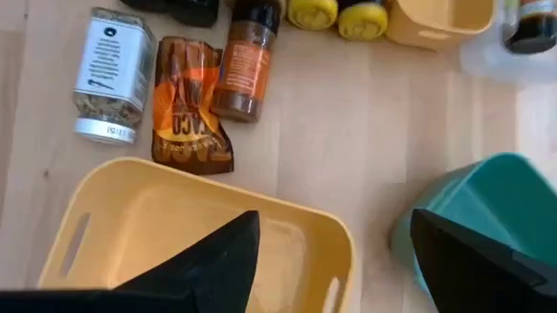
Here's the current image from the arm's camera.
Input: Relative to the brown jar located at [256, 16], does the gripper go away from or toward it when sliding slightly left in the camera's view? Answer in JSON.
Output: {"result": "toward"}
Input: With image rows numbered from the top starting at zero, is the row number of the brown jar larger than that of the orange-brown packet located at [189, 145]? Answer in JSON.
Output: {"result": "no"}
Input: Turning the image 90 degrees clockwise, in which half would the yellow tray located at [145, 208] land, bottom or top? Answer in JSON.
Output: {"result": "top"}
Input: If the picture were mirrored top-to-bottom, would the orange-brown packet located at [189, 145] then sit nearer the bottom edge than the brown jar? Answer in JSON.
Output: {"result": "no"}
Input: For the brown jar to switch to the other side of the gripper, must it move left or right in the camera's view? Answer in JSON.
Output: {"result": "right"}
Input: Suppose the lens faces north horizontally: is the yellow tray located at [145, 208] more to the east or west of the image centre? Answer in JSON.
Output: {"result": "west"}
